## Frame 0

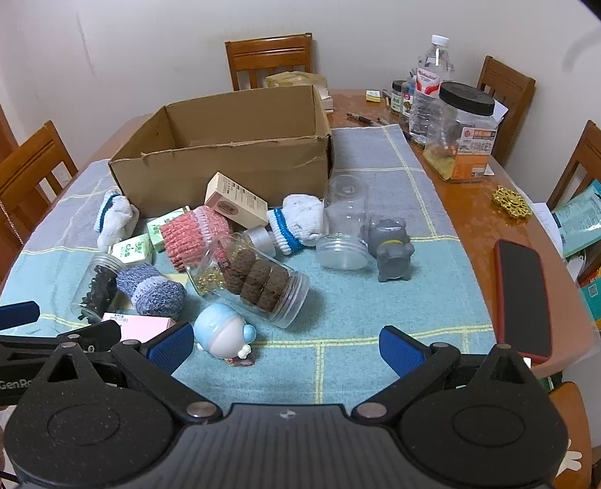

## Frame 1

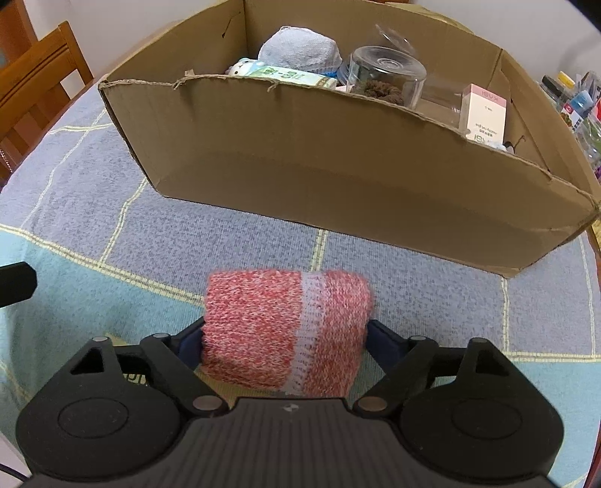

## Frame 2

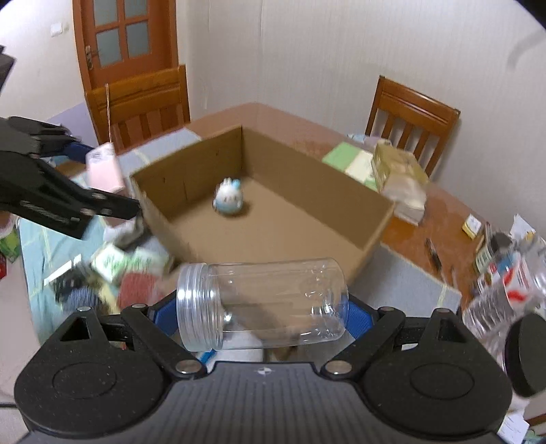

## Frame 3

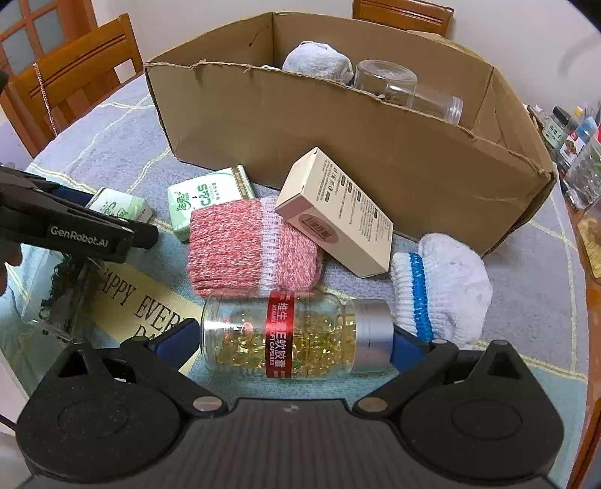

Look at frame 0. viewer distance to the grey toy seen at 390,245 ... 28 cm
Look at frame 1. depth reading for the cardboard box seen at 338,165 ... 13 cm
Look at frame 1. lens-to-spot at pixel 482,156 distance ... 10 cm
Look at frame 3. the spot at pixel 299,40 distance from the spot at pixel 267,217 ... 28 cm
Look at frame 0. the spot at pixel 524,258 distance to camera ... 29 cm
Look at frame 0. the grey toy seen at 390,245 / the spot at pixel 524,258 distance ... 20 cm
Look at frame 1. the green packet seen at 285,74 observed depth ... 20 cm
